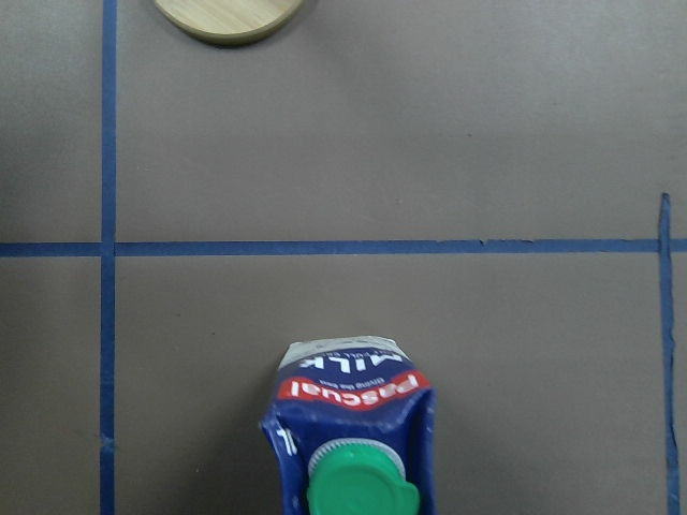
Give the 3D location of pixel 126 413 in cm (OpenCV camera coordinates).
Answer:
(-15.1, 10.6, 34.6)

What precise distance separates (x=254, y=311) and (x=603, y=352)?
0.827ft

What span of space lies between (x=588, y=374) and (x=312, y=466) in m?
0.266

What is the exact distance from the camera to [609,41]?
37.0 cm

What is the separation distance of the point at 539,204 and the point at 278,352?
8.49 inches

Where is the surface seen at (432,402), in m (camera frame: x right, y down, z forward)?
(0.032, 0.052, 0.181)

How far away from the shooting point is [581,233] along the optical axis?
36.3 cm

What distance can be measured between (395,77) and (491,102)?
0.236ft

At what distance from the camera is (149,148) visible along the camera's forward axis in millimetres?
355

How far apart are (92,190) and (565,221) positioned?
33.8 centimetres

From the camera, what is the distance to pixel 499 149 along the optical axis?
363 millimetres

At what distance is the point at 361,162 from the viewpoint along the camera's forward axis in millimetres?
359

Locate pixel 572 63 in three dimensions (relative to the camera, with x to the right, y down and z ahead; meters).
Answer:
(0.169, -0.145, 0.368)

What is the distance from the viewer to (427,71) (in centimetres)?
36.4

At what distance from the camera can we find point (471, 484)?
35.2cm

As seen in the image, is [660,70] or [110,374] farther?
[660,70]

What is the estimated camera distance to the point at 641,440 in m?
0.358

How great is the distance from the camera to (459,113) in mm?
363

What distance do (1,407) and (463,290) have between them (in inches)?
13.08
